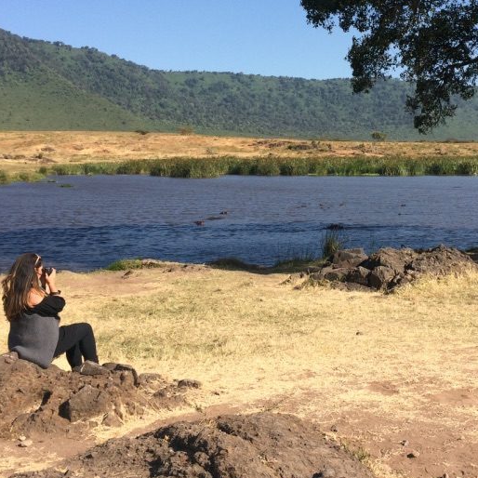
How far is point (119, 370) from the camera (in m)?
6.484
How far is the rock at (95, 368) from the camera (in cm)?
647.7
